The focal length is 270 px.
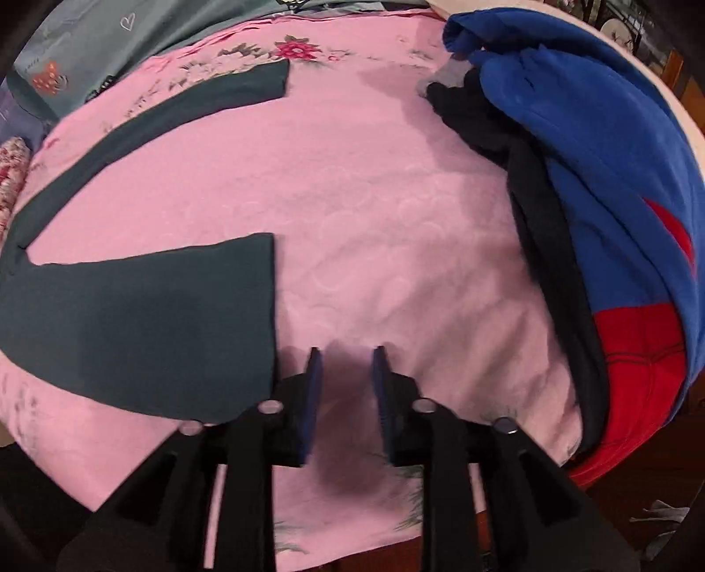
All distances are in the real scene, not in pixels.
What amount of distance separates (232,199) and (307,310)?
4.11 inches

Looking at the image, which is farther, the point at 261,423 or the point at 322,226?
the point at 322,226

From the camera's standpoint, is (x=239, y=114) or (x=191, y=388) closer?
(x=191, y=388)

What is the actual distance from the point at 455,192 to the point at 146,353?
235 mm

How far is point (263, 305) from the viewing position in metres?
0.14

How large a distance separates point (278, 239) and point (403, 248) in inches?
3.02

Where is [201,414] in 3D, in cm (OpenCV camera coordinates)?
(-7.8, 6.7, 11.5)

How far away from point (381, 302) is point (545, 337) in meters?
0.10

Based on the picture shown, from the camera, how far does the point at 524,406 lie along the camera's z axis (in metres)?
0.10

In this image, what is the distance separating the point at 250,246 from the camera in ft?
0.51

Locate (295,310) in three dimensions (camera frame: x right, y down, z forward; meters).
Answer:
(-0.029, 0.013, 0.143)

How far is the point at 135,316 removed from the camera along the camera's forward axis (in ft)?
0.44

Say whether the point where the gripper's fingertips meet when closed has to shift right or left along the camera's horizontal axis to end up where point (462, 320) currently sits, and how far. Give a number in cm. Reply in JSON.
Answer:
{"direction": "right", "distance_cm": 5.9}

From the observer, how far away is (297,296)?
0.15 meters

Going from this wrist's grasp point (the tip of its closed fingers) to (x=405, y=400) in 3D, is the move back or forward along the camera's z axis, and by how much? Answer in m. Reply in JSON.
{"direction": "back", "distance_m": 0.046}

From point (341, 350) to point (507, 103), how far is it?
223 mm

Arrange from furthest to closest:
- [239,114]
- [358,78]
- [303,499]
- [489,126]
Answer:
[358,78] → [239,114] → [489,126] → [303,499]

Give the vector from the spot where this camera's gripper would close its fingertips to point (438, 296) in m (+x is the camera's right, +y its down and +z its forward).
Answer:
(0.048, -0.031, 0.014)

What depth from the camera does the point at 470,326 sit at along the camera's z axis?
132mm

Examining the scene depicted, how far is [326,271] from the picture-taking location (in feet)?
0.50

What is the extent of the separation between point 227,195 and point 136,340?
4.78 inches

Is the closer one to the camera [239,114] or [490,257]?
[490,257]

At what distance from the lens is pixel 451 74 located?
8.73 inches

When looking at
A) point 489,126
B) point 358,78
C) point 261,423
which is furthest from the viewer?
point 358,78

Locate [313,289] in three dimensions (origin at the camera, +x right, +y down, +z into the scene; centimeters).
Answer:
(-2.0, 0.1, 14.9)

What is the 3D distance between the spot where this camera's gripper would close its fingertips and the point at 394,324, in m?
0.03

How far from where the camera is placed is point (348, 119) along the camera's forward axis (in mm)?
223
